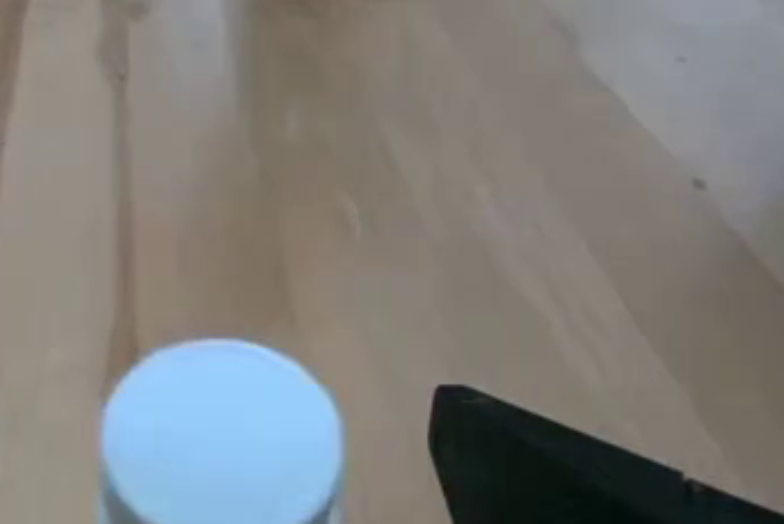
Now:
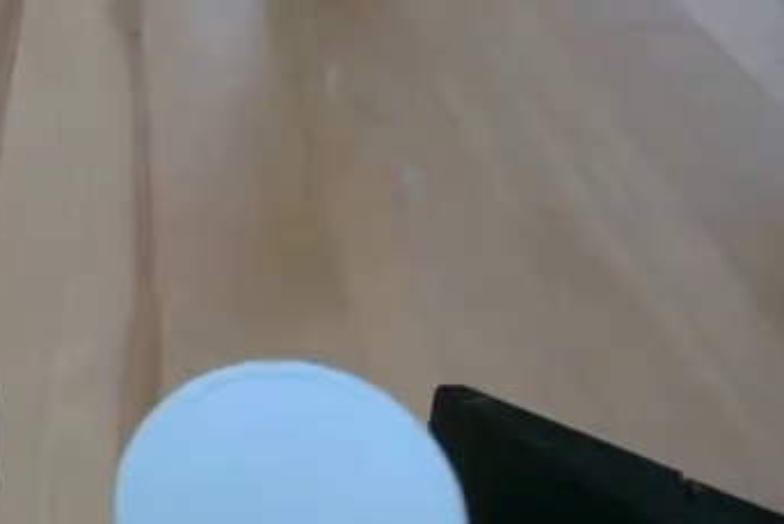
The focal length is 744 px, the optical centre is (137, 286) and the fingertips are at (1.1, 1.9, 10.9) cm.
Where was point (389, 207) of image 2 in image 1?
[337, 237]
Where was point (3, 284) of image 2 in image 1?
[2, 295]
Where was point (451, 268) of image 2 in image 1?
[388, 293]
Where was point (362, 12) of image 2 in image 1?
[320, 64]
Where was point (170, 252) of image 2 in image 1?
[148, 271]
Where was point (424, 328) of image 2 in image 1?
[362, 345]
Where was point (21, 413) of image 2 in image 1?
[19, 410]
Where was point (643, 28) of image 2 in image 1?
[560, 85]
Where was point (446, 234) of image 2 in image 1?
[385, 263]
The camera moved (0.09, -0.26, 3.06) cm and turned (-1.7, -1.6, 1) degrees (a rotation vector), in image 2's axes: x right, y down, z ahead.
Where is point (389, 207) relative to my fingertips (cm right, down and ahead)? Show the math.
Same point in image 1: (337, 237)
Lens distortion: small
Without the rotation = (337, 237) rotated by (1.7, 1.6, -1) degrees = (359, 211)
Shift in x = 359 - 389 = -30 px
Pixels from centre = 359 - 137 = 222 px
Depth = (focal length * move right - pixels from centre * move ahead) / shift = (744 * 0.09 - 222 * 3.06) / (-30) = (66.96 - 679.32) / (-30) = -612.36 / (-30) = 20.4 cm
Right of the camera = (x - centre x) * depth / focal length = (389 - 137) * 20.4 / 744 = 6.9 cm
Down from the camera = (y - centre y) * depth / focal length = (207 - 286) * 20.4 / 744 = -2.2 cm
Offset = (right, down, depth) - fingertips = (6.9, -2.2, 20.4) - (1.1, 1.9, 10.9) = (5.8, -4.1, 9.5) cm
Is that point where the fingertips would close? no
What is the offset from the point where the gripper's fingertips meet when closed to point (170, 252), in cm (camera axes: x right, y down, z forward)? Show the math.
Same point in image 1: (148, 271)
Lens distortion: small
Without the rotation = (148, 271) rotated by (1.7, 1.6, -1) degrees = (168, 249)
Shift in y = 249 - 252 = -3 px, too small to triangulate
Depth by eye: about 19.4 cm
Right of the camera = (x - centre x) * depth / focal length = (170 - 137) * 19.4 / 744 = 0.9 cm
Down from the camera = (y - centre y) * depth / focal length = (252 - 286) * 19.4 / 744 = -0.9 cm
Offset = (right, down, depth) - fingertips = (0.9, -0.9, 19.4) - (1.1, 1.9, 10.9) = (-0.2, -2.8, 8.5) cm
Is that point where the fingertips would close? no
